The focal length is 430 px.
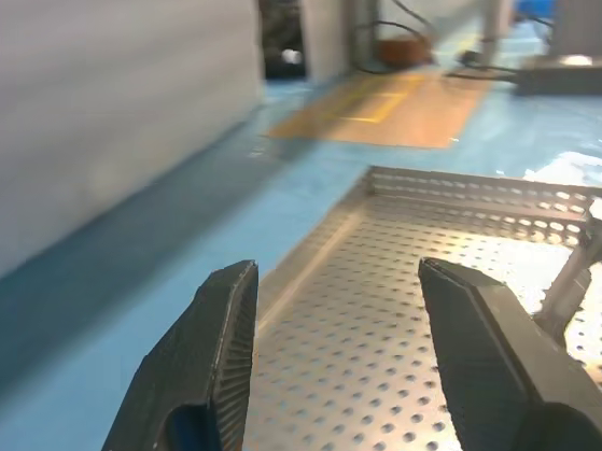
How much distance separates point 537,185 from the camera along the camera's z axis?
453 millimetres

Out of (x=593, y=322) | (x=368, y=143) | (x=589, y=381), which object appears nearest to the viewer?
(x=589, y=381)

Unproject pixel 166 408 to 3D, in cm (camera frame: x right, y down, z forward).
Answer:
(-1.9, 2.7, 5.9)

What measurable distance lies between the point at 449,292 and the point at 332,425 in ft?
0.760

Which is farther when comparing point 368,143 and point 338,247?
point 368,143

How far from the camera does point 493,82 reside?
2.685 ft

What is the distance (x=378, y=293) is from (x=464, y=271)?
0.307 metres

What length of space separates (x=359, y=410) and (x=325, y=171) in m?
0.374

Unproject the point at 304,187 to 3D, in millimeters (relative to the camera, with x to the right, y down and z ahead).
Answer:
(4, -50, 573)

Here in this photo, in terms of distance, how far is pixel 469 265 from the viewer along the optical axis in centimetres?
40.1

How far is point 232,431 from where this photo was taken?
0.231 ft

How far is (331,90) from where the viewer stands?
950mm

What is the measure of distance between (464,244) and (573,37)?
1.887 feet

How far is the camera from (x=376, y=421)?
280 millimetres

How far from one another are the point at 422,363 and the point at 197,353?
11.08 inches

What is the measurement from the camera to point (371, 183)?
541 mm

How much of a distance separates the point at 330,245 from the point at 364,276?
64 mm

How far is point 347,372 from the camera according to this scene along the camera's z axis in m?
0.318

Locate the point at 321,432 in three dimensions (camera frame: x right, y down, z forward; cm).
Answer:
(1.4, 14.1, 28.0)

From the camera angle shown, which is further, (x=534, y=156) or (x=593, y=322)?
(x=534, y=156)

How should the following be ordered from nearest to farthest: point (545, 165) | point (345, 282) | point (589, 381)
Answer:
point (589, 381) → point (345, 282) → point (545, 165)

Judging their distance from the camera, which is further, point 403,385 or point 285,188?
point 285,188

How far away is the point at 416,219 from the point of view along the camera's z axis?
47.6 centimetres
